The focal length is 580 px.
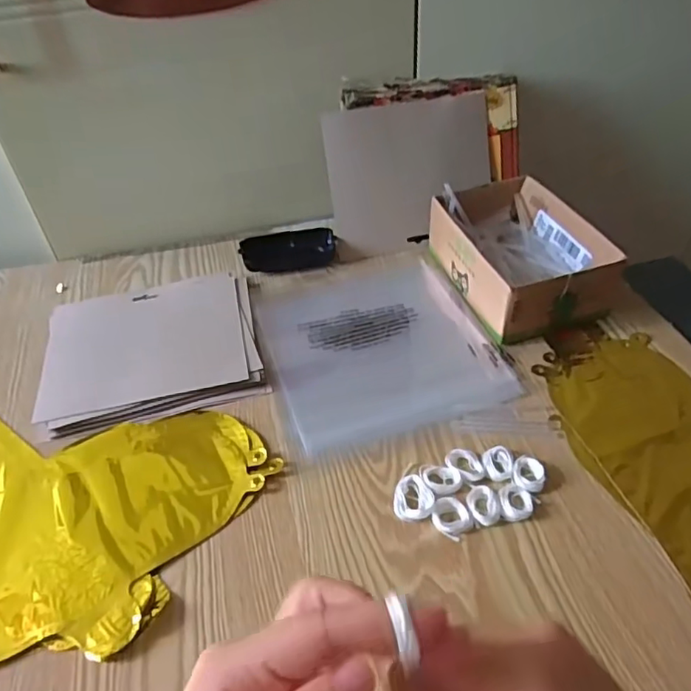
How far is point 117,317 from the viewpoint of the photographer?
0.62 m

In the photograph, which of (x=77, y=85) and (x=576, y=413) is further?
(x=77, y=85)

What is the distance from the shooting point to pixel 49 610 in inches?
15.66

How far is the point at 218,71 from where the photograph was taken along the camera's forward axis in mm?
706

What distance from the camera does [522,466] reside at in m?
0.46

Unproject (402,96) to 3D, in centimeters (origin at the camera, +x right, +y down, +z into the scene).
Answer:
(6.6, -28.6, 66.3)

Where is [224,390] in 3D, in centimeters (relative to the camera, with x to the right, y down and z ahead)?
(-11.5, 4.2, 54.9)

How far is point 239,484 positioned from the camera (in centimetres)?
46.3

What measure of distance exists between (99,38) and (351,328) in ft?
1.32

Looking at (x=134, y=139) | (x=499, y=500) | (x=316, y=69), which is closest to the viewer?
(x=499, y=500)

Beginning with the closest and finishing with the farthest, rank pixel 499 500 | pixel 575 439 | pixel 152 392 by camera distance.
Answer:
pixel 499 500 < pixel 575 439 < pixel 152 392

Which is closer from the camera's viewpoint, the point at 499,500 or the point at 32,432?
the point at 499,500

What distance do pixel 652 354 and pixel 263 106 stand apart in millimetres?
547

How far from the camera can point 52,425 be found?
522 mm

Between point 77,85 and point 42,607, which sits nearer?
point 42,607

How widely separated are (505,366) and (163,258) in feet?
1.43

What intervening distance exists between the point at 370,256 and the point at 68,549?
17.50 inches

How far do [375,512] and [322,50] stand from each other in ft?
1.93

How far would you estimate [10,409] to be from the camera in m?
0.54

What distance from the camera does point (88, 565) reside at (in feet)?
1.38

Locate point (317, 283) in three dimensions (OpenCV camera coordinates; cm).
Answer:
(-3.2, -7.1, 66.4)

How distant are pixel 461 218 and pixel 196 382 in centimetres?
33.6

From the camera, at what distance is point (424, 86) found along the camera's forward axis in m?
0.67
